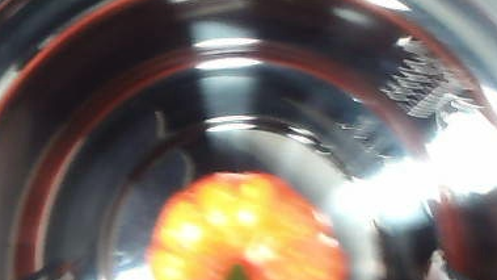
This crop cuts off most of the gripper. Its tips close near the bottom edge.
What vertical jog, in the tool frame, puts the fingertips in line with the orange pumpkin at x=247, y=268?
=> down: 4.1 centimeters
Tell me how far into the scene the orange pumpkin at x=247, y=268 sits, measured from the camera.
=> about 21.3 centimeters
